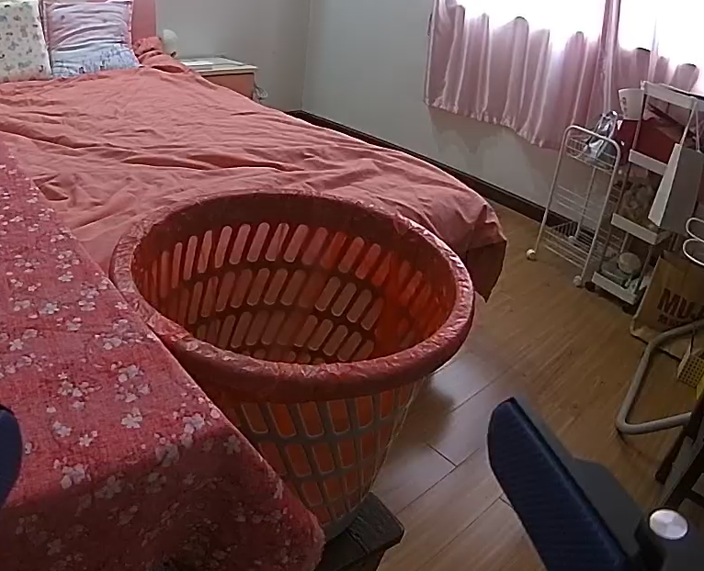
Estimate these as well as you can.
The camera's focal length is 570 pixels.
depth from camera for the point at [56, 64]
2.00 metres
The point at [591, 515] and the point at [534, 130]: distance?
2.50 metres
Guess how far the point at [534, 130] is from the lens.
2.35 metres
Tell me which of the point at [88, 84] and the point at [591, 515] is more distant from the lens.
the point at [88, 84]
